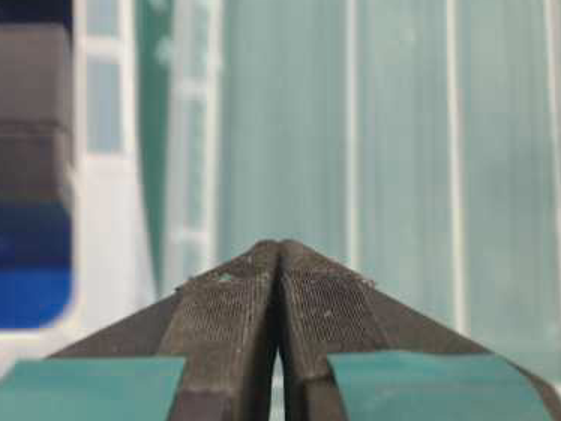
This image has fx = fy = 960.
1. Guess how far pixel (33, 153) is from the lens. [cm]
Roughly 27 centimeters from the viewpoint.
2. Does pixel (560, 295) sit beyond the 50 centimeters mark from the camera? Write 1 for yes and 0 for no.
0
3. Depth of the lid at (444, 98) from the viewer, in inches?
It's about 16 inches away.
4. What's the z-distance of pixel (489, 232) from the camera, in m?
Pixel (489, 232) sits about 0.40 meters away.
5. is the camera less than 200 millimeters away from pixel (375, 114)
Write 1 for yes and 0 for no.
0
